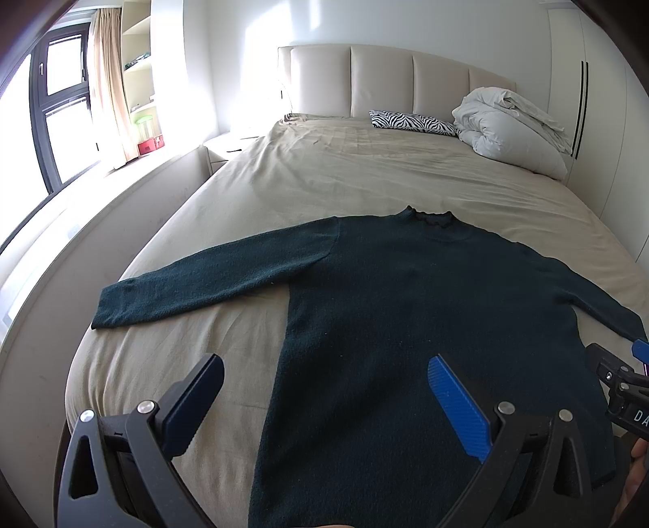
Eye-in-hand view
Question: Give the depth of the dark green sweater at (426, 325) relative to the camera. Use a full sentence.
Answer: The z-distance from the camera to the dark green sweater at (426, 325) is 27.9 cm.

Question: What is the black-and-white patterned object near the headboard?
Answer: a pillow

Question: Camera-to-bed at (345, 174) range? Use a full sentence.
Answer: The camera is separated from the bed at (345, 174) by 64.3 cm.

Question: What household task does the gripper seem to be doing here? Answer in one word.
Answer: Folding

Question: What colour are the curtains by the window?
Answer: The curtains are beige.

